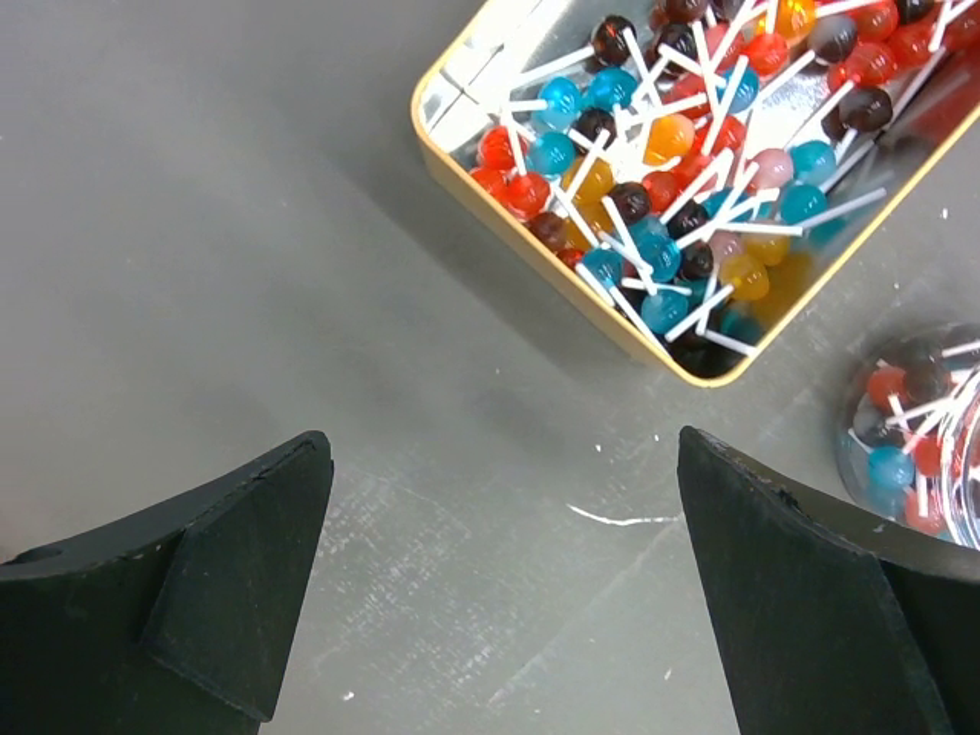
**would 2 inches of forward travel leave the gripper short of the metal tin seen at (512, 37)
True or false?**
True

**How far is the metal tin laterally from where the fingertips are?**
Right by 0.1 inches

